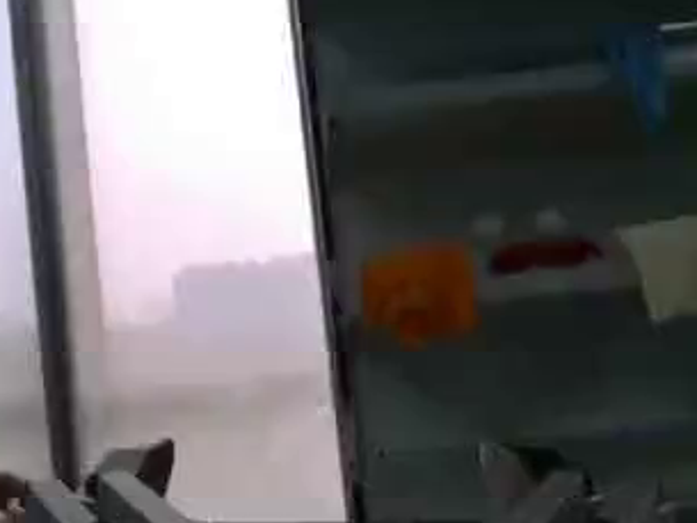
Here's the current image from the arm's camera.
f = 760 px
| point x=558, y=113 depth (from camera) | 1.43 m |
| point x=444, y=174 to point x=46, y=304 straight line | 1.00 m |
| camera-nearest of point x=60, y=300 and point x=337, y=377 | Point x=337, y=377 |
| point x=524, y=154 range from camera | 1.66 m |
